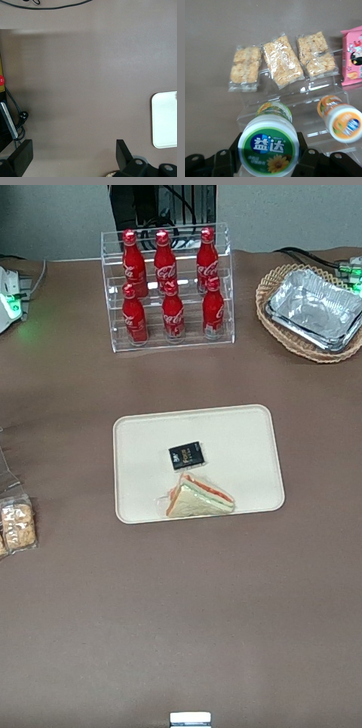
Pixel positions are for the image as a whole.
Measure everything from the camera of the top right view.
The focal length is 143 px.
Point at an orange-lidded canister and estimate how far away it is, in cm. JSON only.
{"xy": [342, 121], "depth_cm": 20.6}
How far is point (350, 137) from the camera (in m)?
0.21
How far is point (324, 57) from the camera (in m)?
0.31
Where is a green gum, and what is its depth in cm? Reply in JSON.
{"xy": [268, 147], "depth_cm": 12.1}
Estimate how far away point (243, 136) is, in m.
0.12
